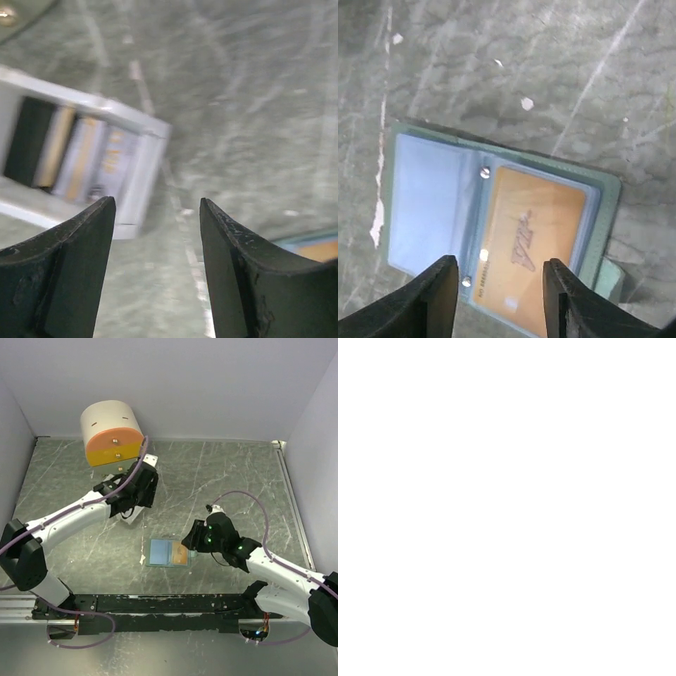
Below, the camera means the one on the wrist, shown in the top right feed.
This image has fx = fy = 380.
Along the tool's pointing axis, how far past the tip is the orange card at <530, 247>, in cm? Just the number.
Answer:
3.8
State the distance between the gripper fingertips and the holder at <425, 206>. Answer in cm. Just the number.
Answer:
11.1
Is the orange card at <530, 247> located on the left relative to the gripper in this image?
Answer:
no
